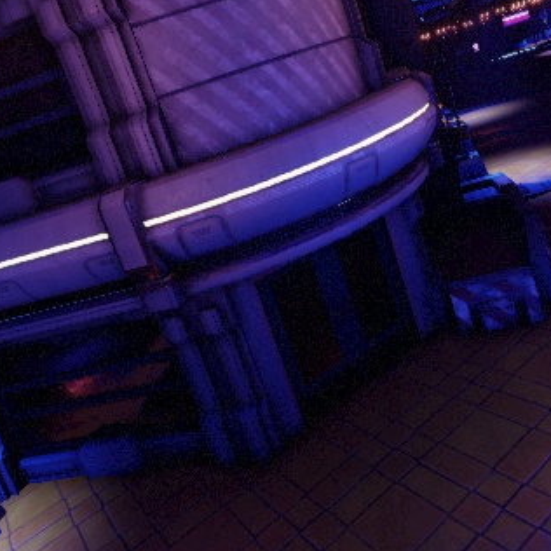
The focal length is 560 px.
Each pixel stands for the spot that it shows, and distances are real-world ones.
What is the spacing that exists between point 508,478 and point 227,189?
4.98m

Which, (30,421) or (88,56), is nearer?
(88,56)

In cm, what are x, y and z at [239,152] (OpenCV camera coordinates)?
(-47, -165, 715)

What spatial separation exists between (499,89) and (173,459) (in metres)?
33.4

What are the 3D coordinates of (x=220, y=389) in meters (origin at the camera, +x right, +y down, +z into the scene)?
(-0.85, 1.70, 9.14)

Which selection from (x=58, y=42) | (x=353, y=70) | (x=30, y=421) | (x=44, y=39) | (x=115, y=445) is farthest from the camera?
(x=30, y=421)

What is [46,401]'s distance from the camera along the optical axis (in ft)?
34.0

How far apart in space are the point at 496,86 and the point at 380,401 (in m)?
33.9

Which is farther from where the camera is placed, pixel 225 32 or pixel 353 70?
pixel 353 70

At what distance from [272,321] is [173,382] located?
1993 mm

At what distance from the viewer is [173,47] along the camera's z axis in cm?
726

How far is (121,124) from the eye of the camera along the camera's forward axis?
298 inches

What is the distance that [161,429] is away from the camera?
32.7ft

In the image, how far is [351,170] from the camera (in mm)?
7435

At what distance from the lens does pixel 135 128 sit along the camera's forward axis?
734 centimetres

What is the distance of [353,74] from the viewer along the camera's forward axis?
890 centimetres

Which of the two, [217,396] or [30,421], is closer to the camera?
[217,396]

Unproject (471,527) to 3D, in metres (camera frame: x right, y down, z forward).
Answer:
(2.24, 2.79, 6.86)

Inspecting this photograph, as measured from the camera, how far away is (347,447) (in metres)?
8.80

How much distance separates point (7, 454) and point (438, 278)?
28.2ft

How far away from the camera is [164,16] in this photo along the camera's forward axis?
713cm

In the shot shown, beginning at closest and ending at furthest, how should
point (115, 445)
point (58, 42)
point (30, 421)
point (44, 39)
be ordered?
1. point (58, 42)
2. point (44, 39)
3. point (115, 445)
4. point (30, 421)

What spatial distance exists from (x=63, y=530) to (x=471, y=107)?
1207 inches
